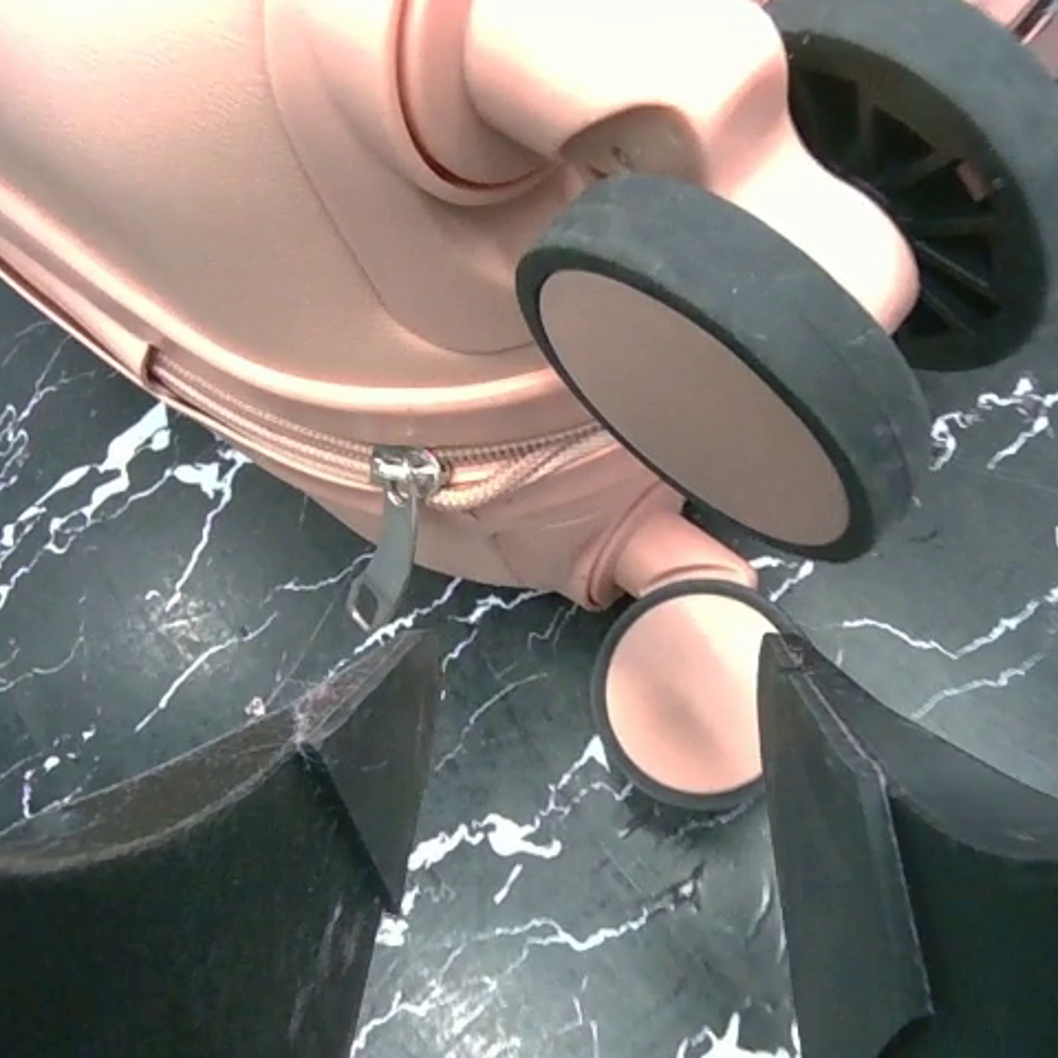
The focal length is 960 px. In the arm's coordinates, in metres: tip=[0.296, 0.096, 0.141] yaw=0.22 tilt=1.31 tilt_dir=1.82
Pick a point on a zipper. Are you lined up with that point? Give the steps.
Zipper: pixel (428, 479)
Where the gripper would land if it went straight down: (646, 760)
Gap right in the image ≈ -0.032 m
Gap up in the image ≈ 0.038 m
Image right, in the arm's axes = (cos(yaw), sin(yaw)) = (cos(0.22), sin(0.22)) = (0.976, 0.218)
Image up, in the arm's axes = (-sin(yaw), cos(yaw)) = (-0.218, 0.976)
Move = gap right · image right + gap up · image up = -0.032 · (0.976, 0.218) + 0.038 · (-0.218, 0.976) = (-0.040, 0.030) m
New position = tip + move = (0.296, 0.096) + (-0.040, 0.030) = (0.256, 0.126) m
Distance to move = √((-0.040)² + 0.030²) = 0.050 m
Lined up (within 0.02 m)? 0.050 ≥ 0.02, so no
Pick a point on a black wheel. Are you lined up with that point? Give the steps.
Black wheel: pixel (933, 111)
Where the gripper would land if it went straight down: (646, 760)
Gap right in the image ≈ 0.047 m
Gap up in the image ≈ 0.035 m
Image right, in the arm's axes = (cos(yaw), sin(yaw)) = (cos(0.22), sin(0.22)) = (0.976, 0.218)
Image up, in the arm's axes = (-sin(yaw), cos(yaw)) = (-0.218, 0.976)
Move = gap right · image right + gap up · image up = 0.047 · (0.976, 0.218) + 0.035 · (-0.218, 0.976) = (0.038, 0.044) m
New position = tip + move = (0.296, 0.096) + (0.038, 0.044) = (0.334, 0.140) m
Distance to move = √(0.038² + 0.044²) = 0.058 m
Lined up (within 0.02 m)? 0.058 ≥ 0.02, so no
